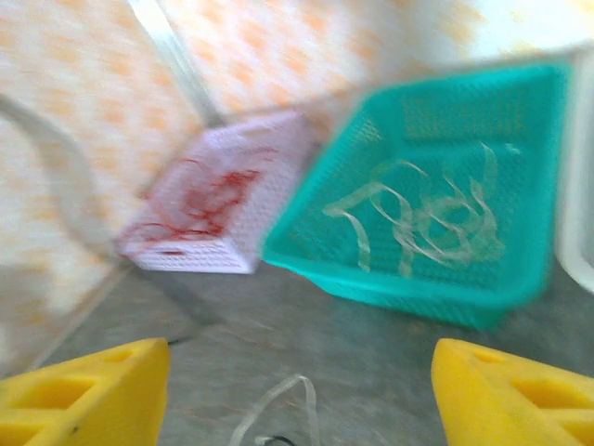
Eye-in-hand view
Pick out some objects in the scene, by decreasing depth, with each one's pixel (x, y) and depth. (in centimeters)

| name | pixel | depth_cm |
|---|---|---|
| red string | [209, 208] | 70.7 |
| white plastic container | [213, 210] | 69.2 |
| teal plastic basket | [435, 200] | 47.9 |

